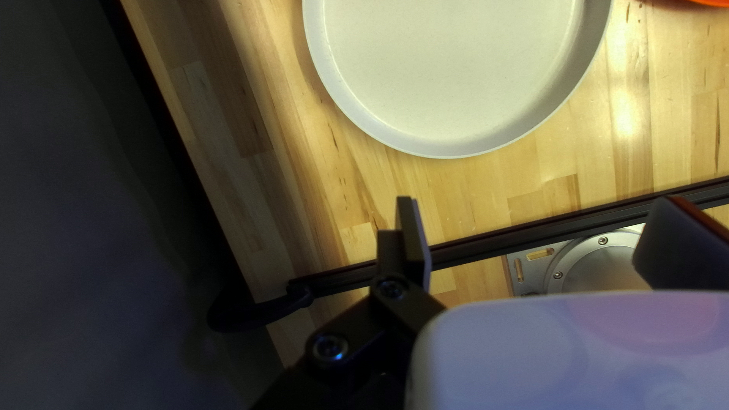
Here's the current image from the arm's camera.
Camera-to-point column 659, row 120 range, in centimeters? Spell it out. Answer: thirty-seven centimetres
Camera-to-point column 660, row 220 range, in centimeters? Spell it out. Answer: fourteen centimetres
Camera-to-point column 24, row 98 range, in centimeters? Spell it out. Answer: thirty-five centimetres
